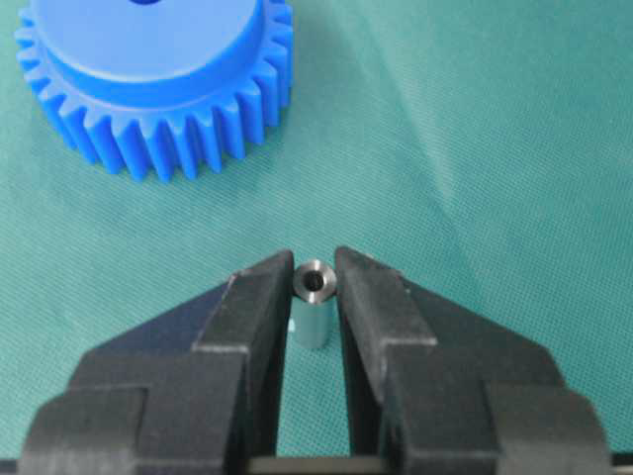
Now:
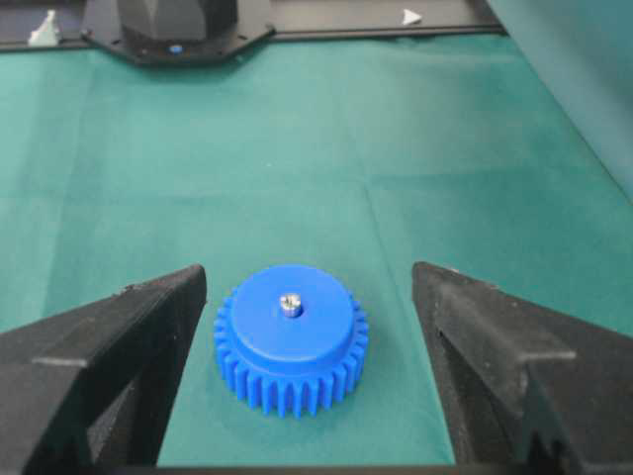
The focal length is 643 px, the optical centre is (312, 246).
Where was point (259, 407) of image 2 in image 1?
[124, 169]
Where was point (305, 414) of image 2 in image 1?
[203, 171]
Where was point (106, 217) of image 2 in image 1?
out of view
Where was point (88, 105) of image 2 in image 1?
out of view
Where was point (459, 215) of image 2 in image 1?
out of view
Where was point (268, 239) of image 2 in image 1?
out of view
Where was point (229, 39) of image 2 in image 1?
out of view
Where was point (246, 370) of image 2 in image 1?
[82, 109]
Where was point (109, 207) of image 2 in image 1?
out of view
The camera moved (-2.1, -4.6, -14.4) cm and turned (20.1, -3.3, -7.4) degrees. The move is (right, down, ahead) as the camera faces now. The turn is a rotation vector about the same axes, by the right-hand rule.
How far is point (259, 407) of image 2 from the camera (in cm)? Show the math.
Match in image 1: (124, 169)
Lens distortion: small
With the camera's turn undone = (124, 169) rotated by (-20.1, 3.3, 7.4) degrees = (158, 375)
Shift in x = 158 - 259 = -101 px
Pixels from centre = 158 - 312 = -154 px
Depth = (focal length * move right - pixels from centre * move ahead) / shift = (643 * (-2.1) - (-154) * (-14.4)) / (-101) = (-1350.3 - 2217.6) / (-101) = -3567.9 / (-101) = 35.3 cm
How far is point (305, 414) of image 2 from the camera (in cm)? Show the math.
Match in image 1: (203, 171)
Lens distortion: small
With the camera's turn undone = (203, 171) rotated by (-20.1, 3.3, 7.4) degrees = (235, 387)
Shift in x = 235 - 305 = -70 px
Pixels from centre = 235 - 312 = -77 px
Depth = (focal length * move right - pixels from centre * move ahead) / shift = (643 * (-2.1) - (-77) * (-14.4)) / (-70) = (-1350.3 - 1108.8) / (-70) = -2459.1 / (-70) = 35.1 cm
